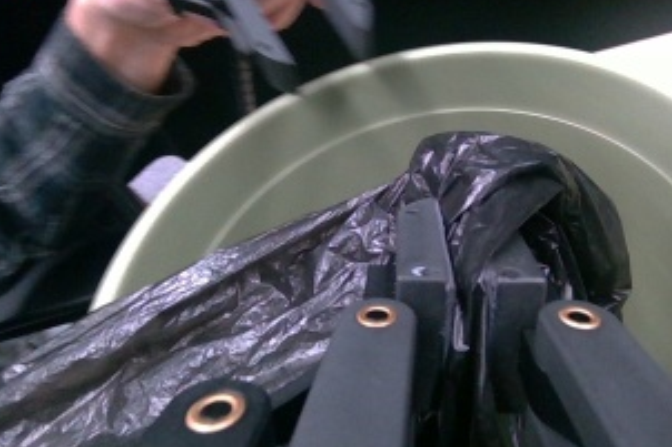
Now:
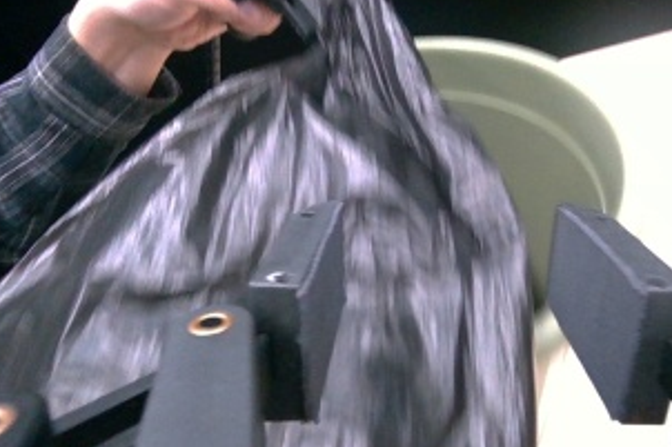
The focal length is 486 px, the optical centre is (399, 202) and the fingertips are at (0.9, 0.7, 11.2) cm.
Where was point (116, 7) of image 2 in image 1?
[103, 5]
